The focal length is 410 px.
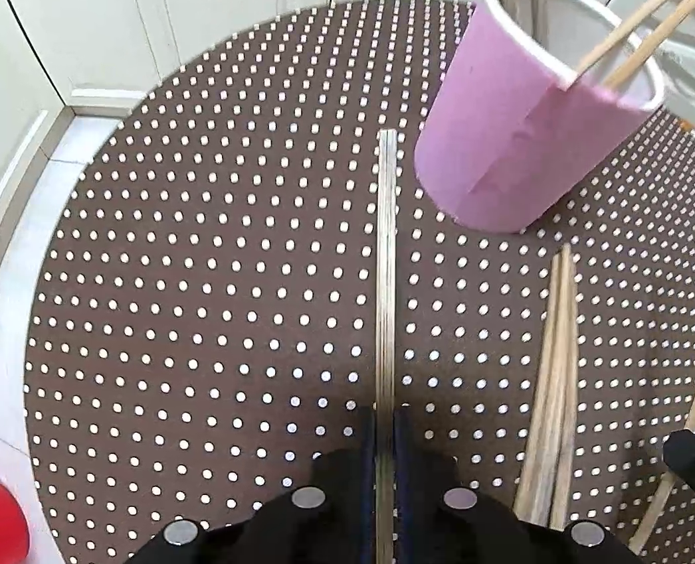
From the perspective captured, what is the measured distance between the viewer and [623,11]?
0.410 meters

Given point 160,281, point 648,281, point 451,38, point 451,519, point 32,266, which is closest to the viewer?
point 451,519

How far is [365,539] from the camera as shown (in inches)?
2.66

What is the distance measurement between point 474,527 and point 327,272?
139 millimetres

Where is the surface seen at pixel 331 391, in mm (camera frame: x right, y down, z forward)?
(-7, 47, 171)

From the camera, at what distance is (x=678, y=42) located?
40.2 cm

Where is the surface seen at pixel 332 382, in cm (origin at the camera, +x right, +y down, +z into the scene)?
(-0.7, 4.3, 17.3)

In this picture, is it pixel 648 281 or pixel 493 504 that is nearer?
pixel 493 504

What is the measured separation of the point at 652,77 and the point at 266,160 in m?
0.187

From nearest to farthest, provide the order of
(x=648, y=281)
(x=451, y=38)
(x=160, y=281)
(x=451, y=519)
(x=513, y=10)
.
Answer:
(x=451, y=519) < (x=513, y=10) < (x=160, y=281) < (x=648, y=281) < (x=451, y=38)

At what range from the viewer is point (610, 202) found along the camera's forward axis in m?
0.226

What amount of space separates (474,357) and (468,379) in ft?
0.035

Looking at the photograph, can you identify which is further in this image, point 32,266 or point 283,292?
point 32,266

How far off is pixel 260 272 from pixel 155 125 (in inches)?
4.58

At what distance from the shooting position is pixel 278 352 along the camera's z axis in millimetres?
175

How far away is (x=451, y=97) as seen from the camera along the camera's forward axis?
0.516 feet

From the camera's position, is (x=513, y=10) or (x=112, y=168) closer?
(x=513, y=10)

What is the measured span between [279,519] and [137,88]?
1107 millimetres

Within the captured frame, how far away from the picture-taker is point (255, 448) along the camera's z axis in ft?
0.526

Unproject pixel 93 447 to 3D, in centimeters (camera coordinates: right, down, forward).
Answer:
(-12.0, 7.2, 15.2)

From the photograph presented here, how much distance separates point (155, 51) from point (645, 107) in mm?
948

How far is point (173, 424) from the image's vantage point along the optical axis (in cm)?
16.0

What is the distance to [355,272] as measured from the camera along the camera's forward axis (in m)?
0.190
